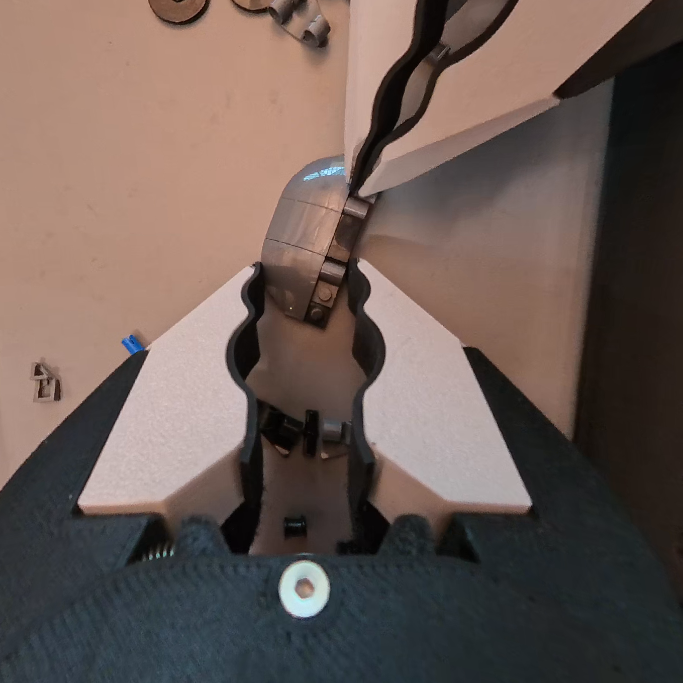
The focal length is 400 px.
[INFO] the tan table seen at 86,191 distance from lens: 0.146 m
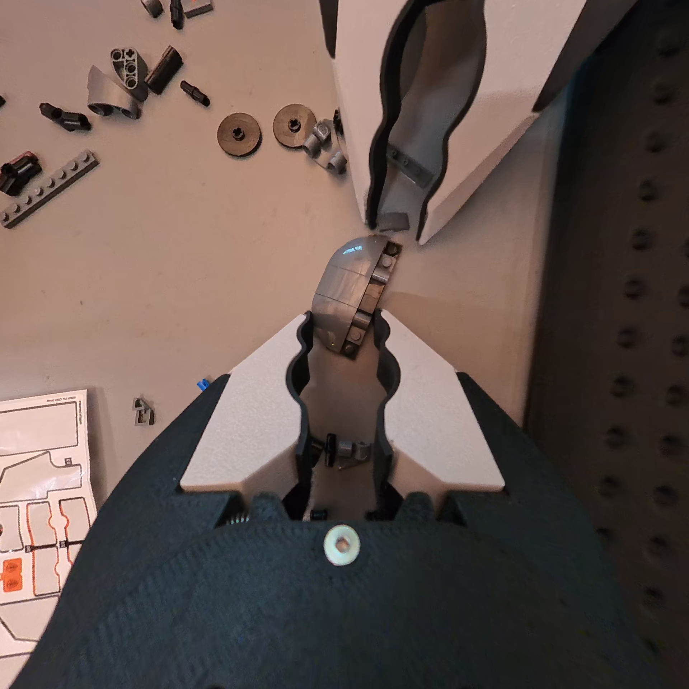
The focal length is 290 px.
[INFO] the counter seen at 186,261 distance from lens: 0.160 m
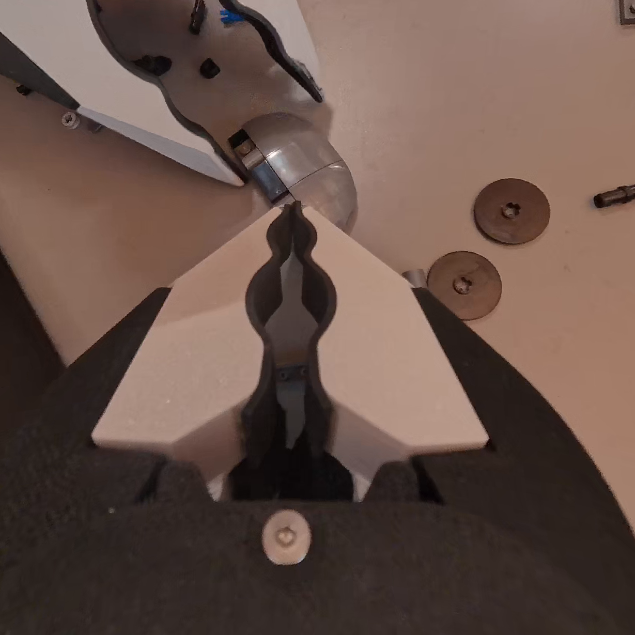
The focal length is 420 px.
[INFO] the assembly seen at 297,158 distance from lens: 0.151 m
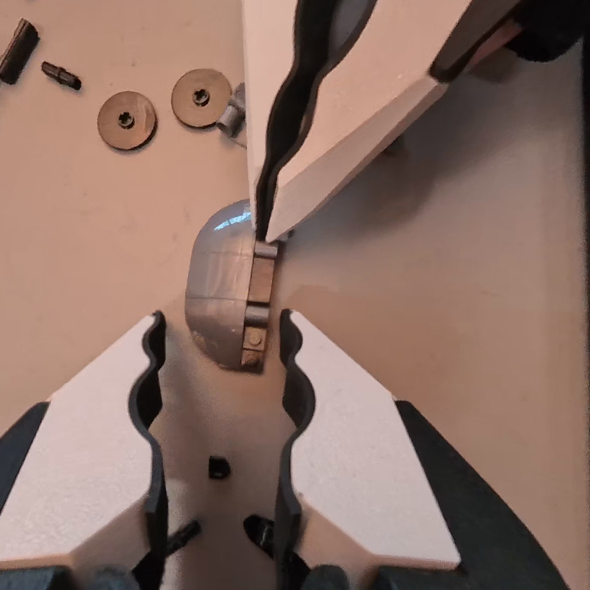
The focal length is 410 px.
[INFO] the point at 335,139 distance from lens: 0.117 m
